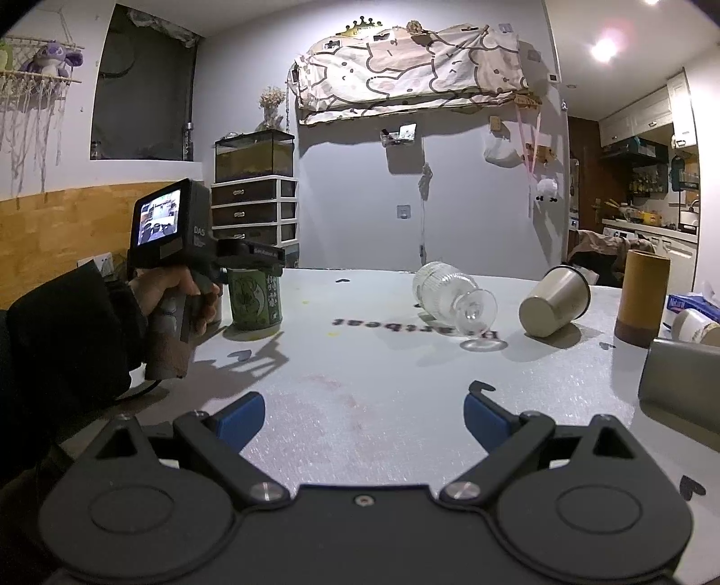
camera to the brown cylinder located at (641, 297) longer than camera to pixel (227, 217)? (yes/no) No.
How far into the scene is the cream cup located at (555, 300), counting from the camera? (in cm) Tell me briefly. Maybe 35.9 centimeters.
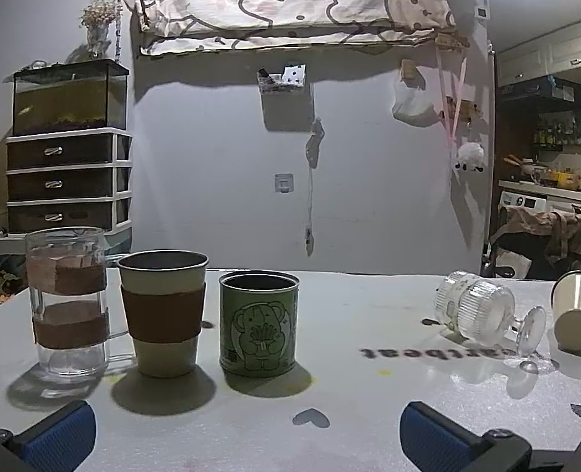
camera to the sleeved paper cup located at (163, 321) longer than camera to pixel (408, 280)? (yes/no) No.
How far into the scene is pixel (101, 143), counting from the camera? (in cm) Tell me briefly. Maybe 112.5 centimeters.
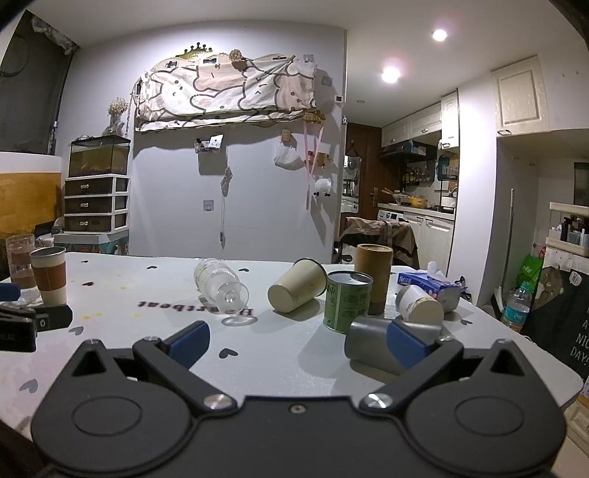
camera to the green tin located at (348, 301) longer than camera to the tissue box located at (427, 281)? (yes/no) No.
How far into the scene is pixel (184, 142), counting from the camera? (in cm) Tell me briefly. Maybe 122.2 centimeters.
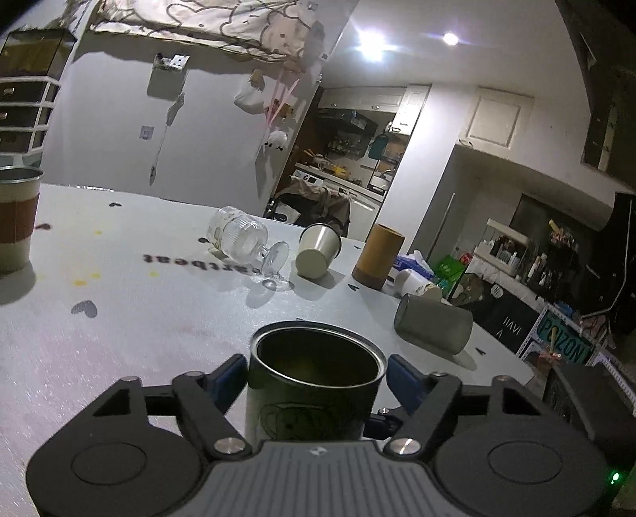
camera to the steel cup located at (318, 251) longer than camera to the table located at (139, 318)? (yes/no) Yes.
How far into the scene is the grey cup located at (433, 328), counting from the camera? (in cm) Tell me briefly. Maybe 42.6 centimeters.
